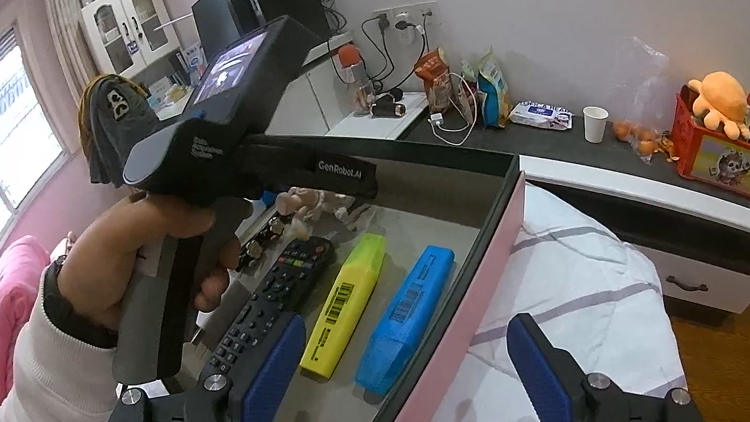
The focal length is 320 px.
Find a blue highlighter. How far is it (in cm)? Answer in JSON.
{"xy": [399, 330], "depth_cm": 17.1}
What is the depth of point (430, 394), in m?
0.138
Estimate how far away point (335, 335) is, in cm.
18.1
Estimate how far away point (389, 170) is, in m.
0.257
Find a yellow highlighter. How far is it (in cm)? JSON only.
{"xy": [353, 285], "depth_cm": 19.9}
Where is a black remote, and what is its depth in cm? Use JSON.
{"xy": [287, 285], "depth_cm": 21.3}
